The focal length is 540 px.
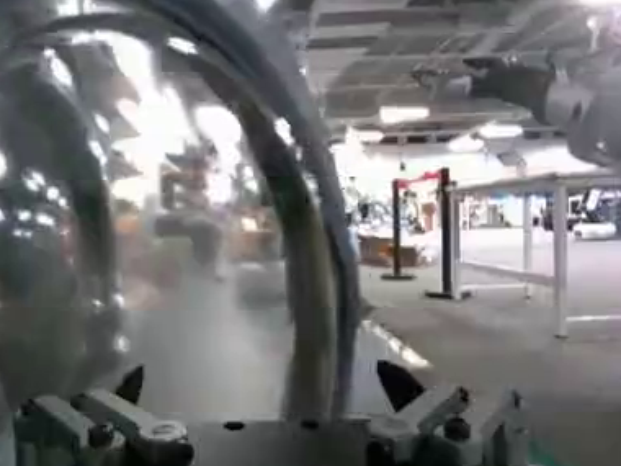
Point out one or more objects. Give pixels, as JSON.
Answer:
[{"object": "white table", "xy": [561, 252]}]

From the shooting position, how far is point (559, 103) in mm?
665

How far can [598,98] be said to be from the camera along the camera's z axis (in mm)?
627

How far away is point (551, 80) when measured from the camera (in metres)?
0.672

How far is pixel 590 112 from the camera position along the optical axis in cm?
63.5

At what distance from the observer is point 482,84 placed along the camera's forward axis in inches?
29.75

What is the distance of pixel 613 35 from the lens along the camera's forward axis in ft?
2.001
